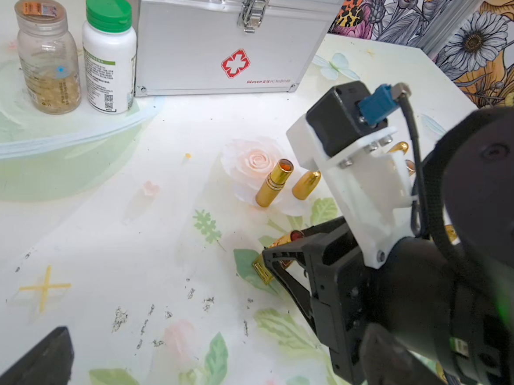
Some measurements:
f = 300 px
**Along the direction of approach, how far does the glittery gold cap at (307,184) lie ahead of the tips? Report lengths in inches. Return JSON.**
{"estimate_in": 9.1}

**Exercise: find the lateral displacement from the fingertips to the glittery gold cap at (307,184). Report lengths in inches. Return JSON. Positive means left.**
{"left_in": -3.8}

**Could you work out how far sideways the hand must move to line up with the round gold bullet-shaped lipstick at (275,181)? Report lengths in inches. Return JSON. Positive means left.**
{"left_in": -2.1}

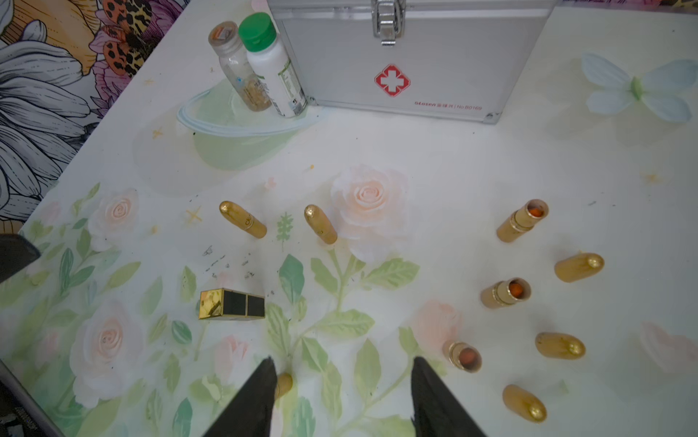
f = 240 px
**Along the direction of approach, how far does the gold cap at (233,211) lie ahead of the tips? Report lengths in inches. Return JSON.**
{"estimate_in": 6.7}

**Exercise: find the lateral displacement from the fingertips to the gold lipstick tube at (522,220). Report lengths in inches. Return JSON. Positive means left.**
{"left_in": -6.1}

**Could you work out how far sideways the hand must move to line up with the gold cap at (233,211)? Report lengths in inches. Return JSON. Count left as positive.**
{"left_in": 4.5}

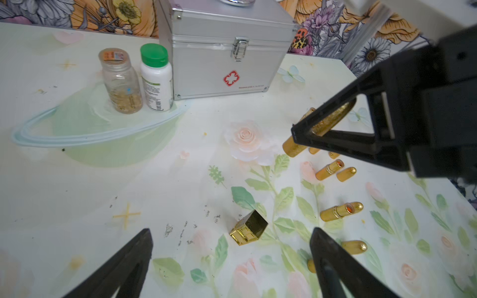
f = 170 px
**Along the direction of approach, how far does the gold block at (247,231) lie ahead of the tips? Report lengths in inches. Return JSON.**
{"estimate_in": 2.9}

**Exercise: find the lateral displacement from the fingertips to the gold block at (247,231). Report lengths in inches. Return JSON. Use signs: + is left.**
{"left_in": -0.7}

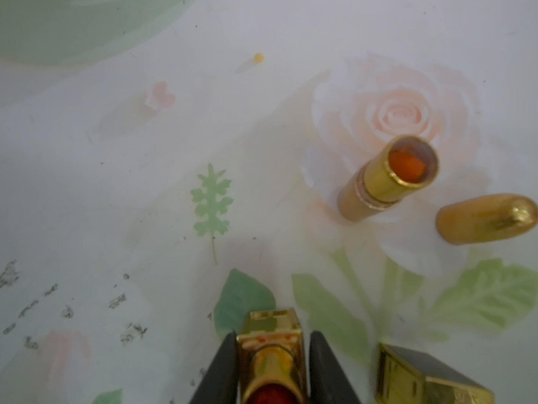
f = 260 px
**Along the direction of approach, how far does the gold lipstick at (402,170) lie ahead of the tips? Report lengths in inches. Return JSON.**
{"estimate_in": 0.5}

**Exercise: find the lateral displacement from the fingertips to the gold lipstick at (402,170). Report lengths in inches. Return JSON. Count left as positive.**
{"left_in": -1.6}

